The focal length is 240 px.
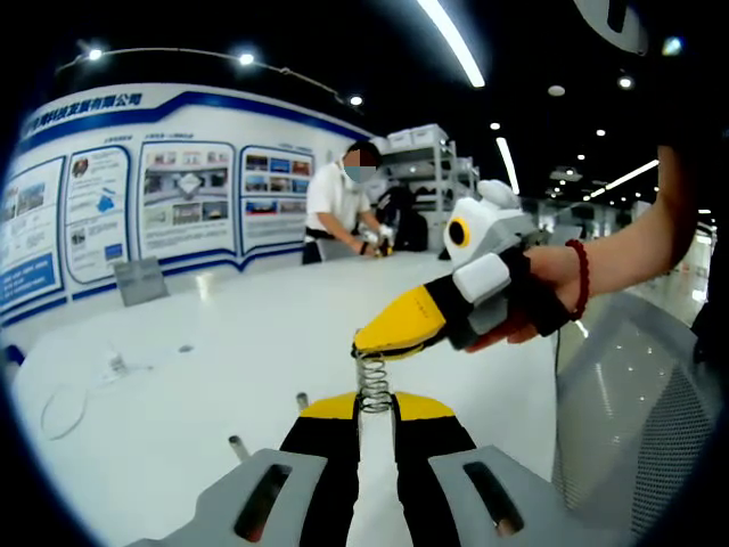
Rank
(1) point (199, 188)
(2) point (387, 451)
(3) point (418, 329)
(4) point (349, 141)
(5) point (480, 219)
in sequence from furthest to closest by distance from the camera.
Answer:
(4) point (349, 141)
(1) point (199, 188)
(2) point (387, 451)
(5) point (480, 219)
(3) point (418, 329)

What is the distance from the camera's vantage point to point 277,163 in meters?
2.233

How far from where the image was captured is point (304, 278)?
3.386 ft

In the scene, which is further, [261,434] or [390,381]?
[390,381]

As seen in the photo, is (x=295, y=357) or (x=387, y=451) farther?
(x=295, y=357)

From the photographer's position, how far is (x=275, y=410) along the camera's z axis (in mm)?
254

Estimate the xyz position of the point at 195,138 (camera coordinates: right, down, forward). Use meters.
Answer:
(-1.557, -1.255, 1.449)

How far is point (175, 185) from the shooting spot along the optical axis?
4.692 feet

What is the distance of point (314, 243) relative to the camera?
1558 millimetres

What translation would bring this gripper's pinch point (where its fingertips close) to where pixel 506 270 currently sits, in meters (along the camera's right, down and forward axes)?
(0.078, -0.064, 0.013)

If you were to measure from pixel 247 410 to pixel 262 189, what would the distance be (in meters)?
2.391

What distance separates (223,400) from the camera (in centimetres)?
25.7

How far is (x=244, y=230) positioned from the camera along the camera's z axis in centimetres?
209.6

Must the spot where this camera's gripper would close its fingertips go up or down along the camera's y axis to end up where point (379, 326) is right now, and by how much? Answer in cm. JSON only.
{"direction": "up", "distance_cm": 3.4}

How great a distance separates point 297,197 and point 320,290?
2082 millimetres

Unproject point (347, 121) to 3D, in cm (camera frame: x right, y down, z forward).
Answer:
(-32.4, -226.9, 292.6)

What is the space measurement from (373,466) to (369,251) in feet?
4.546

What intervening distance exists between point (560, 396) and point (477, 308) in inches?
10.30

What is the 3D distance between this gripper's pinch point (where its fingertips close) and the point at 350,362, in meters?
0.271

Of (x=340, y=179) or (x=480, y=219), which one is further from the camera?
(x=340, y=179)

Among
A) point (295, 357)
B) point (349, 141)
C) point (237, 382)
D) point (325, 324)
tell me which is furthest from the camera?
point (349, 141)

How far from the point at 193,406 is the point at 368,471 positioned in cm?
24.7

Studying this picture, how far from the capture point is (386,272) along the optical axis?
1090 millimetres

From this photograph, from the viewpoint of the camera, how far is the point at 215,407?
0.790 ft

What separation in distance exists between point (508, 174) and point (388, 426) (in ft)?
19.777

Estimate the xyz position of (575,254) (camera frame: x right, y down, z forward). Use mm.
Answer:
(177, -22, 152)

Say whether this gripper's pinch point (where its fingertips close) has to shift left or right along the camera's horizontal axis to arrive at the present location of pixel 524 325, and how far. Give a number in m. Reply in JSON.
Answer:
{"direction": "right", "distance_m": 0.126}
